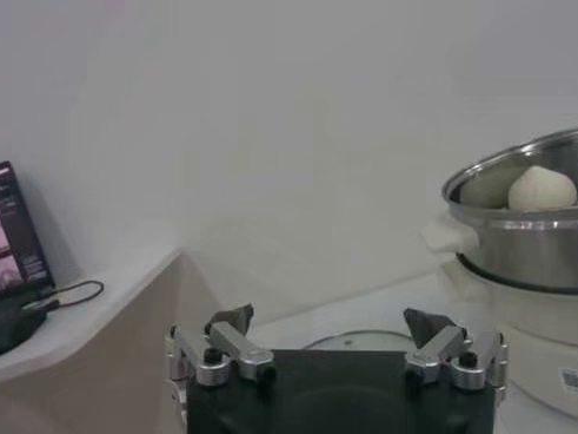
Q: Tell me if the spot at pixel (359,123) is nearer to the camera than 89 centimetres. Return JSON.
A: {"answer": true}
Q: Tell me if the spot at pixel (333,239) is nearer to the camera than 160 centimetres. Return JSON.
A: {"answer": true}
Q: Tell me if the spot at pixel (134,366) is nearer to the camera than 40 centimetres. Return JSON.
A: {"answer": false}
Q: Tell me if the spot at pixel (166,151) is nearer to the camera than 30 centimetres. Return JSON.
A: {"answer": false}
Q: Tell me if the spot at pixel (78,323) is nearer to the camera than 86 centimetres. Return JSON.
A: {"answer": true}
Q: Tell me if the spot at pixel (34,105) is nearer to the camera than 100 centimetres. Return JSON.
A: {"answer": true}
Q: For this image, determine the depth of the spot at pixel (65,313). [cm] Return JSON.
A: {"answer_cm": 57.5}
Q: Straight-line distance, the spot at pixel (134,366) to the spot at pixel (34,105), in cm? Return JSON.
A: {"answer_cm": 55.5}
